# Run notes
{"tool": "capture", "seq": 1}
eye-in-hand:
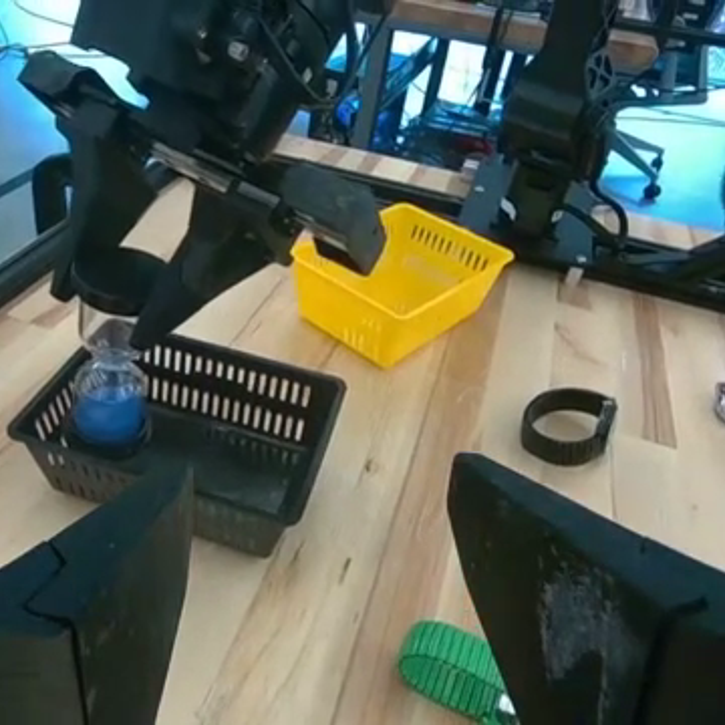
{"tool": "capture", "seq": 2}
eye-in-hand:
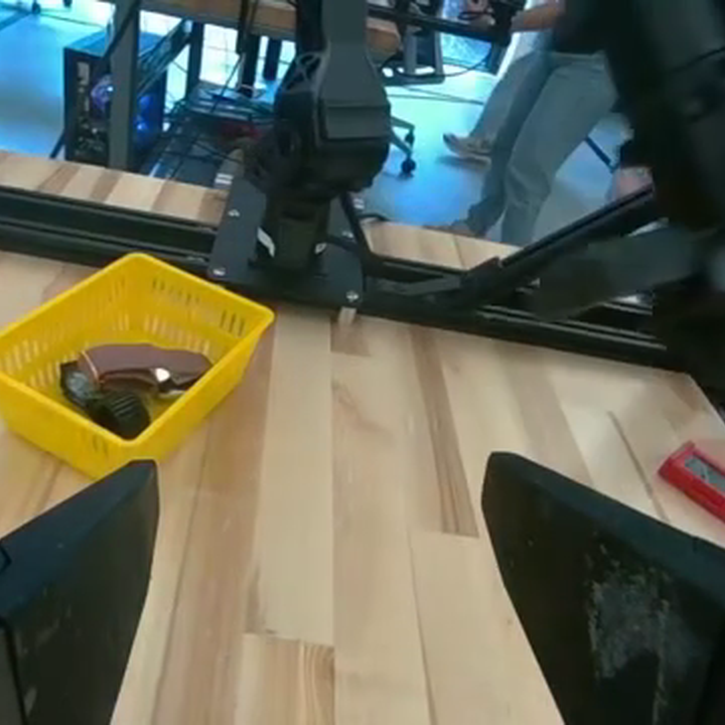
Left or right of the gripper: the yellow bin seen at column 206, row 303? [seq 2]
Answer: left
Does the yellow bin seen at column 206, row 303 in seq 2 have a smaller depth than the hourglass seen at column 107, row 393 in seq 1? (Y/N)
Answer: N
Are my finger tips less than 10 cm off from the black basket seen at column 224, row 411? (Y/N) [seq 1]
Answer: N
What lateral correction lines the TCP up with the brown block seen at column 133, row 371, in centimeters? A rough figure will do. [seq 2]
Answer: 9 to the left
